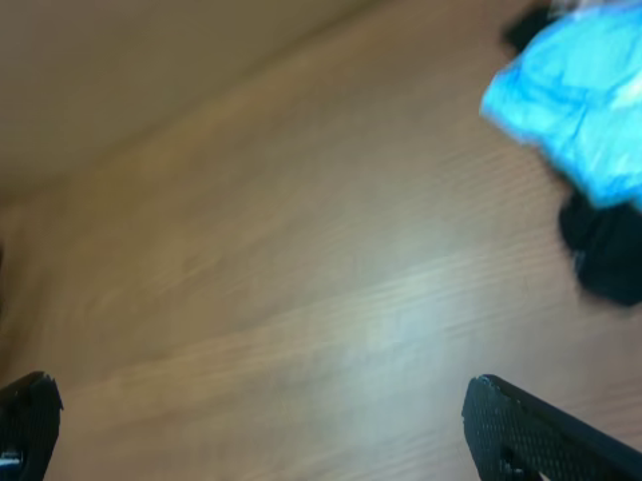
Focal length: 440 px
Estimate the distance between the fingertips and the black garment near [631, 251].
About 0.444 metres.
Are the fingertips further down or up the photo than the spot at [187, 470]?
Up.
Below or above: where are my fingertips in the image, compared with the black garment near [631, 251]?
Below.
